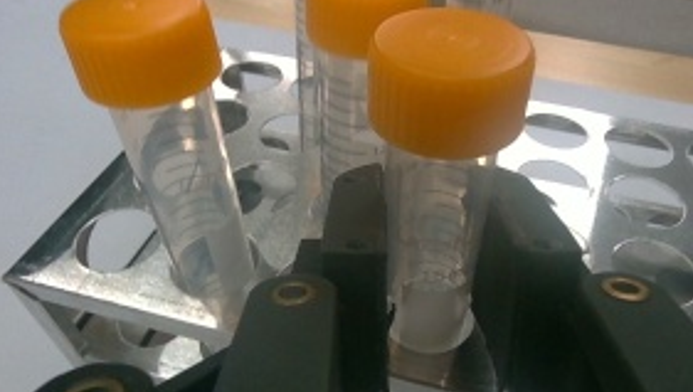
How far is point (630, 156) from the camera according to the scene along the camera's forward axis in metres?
0.142

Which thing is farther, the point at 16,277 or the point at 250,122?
the point at 250,122

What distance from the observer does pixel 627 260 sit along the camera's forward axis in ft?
0.352

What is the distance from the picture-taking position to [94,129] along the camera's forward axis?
274 mm

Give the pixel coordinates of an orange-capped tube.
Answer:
[437,168]

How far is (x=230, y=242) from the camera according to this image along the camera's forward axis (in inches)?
4.27

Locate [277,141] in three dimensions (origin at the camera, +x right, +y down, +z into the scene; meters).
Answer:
(-0.018, -0.014, 0.145)

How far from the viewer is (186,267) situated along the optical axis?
0.110 m

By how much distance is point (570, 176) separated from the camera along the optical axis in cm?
13.7

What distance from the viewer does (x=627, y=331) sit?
0.061 m

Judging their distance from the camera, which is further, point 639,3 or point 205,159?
point 639,3

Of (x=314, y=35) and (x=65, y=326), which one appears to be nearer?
(x=314, y=35)

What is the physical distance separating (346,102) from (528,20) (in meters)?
1.944

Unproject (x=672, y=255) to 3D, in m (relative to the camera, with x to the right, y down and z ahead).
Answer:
(0.074, 0.013, 0.115)

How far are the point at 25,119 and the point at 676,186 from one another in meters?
0.288

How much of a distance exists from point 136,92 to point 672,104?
298 millimetres

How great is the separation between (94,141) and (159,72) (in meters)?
0.211

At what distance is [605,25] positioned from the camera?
5.915 ft
